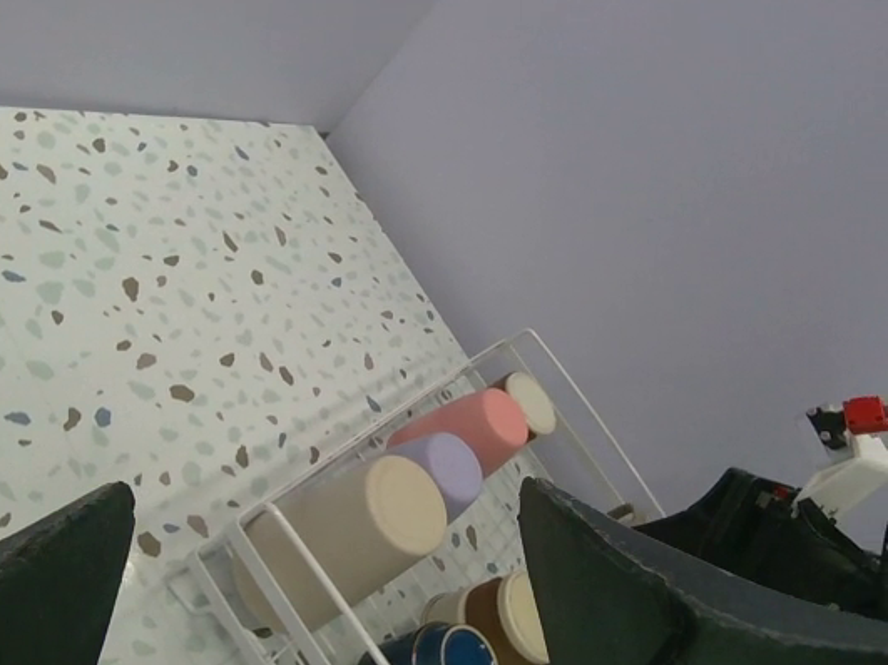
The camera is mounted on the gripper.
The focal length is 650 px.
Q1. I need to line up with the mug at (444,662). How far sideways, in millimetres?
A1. Something like 57 mm to the right.

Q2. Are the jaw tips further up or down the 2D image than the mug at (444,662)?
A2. The jaw tips are further up in the 2D image.

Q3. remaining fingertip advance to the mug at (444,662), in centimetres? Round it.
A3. About 5 cm.

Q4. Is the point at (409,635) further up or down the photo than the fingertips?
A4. In the photo, the point at (409,635) appears further down.

